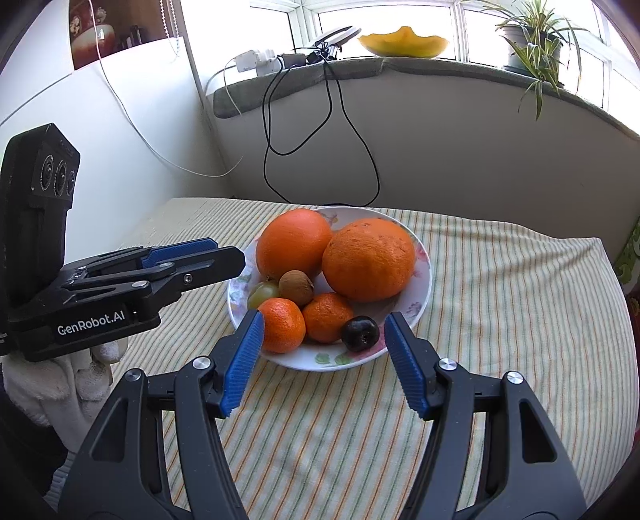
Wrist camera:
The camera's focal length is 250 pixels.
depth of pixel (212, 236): 33 cm
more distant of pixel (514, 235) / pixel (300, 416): pixel (514, 235)
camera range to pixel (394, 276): 16 cm
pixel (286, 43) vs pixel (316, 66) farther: pixel (286, 43)
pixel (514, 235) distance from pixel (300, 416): 29 cm
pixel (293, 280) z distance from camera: 18 cm
